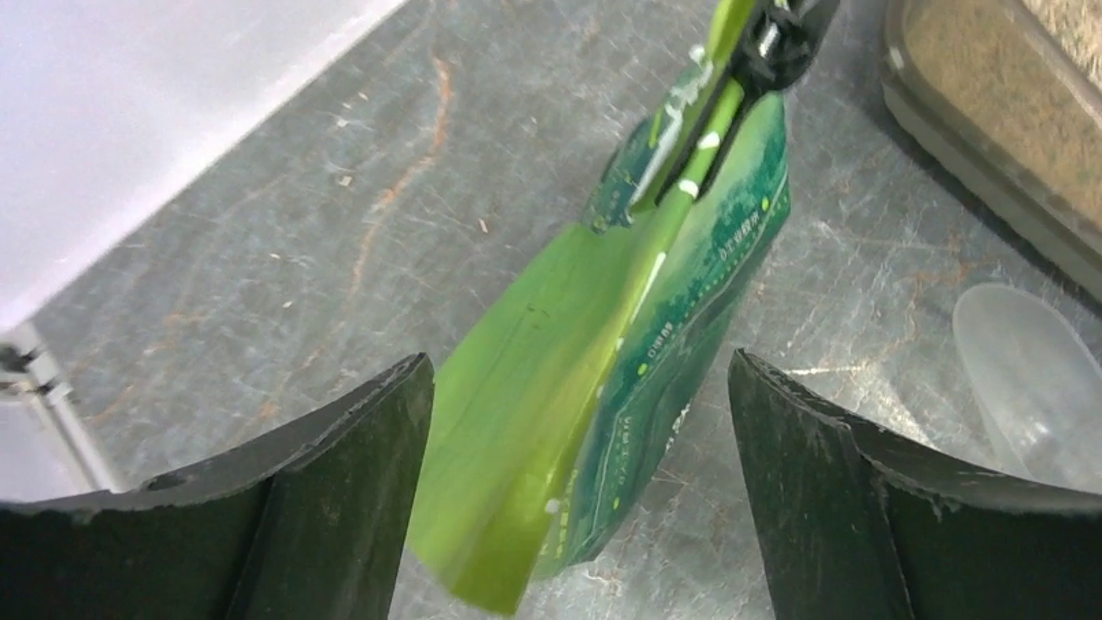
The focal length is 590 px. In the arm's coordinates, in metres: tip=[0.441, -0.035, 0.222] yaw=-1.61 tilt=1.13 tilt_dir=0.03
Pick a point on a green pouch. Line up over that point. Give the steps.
Green pouch: pixel (568, 380)
Spot straight below the gripper: (582, 368)
Offset right in the image ≈ -0.004 m
Offset up in the image ≈ -0.002 m
Image right, in the arm's axes = (cos(yaw), sin(yaw)) = (cos(-1.61), sin(-1.61)) = (-0.039, -0.999)
Image up, in the arm's axes = (-sin(yaw), cos(yaw)) = (0.999, -0.039)
Move = offset right × image right + offset up × image up = -0.004 × (-0.039, -0.999) + (-0.002) × (0.999, -0.039) = (-0.002, 0.004) m
Goal = tip + move = (0.441, -0.035) + (-0.002, 0.004) = (0.439, -0.031) m
Length of the move = √((-0.002)² + 0.004²) = 0.004 m
Lined up to begin with (within 0.02 m)? 0.004 < 0.02, so yes
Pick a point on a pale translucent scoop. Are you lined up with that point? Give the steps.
Pale translucent scoop: pixel (1054, 414)
Spot straight below the gripper: (582, 368)
Offset right in the image ≈ 0.230 m
Offset up in the image ≈ -0.005 m
Image right, in the arm's axes = (cos(yaw), sin(yaw)) = (cos(-1.61), sin(-1.61)) = (-0.039, -0.999)
Image up, in the arm's axes = (-sin(yaw), cos(yaw)) = (0.999, -0.039)
Move = offset right × image right + offset up × image up = 0.230 × (-0.039, -0.999) + (-0.005) × (0.999, -0.039) = (-0.014, -0.230) m
Goal = tip + move = (0.441, -0.035) + (-0.014, -0.230) = (0.427, -0.265) m
Length of the move = √((-0.014)² + (-0.230)²) = 0.230 m
Lined up (within 0.02 m)? 0.230 ≥ 0.02, so no
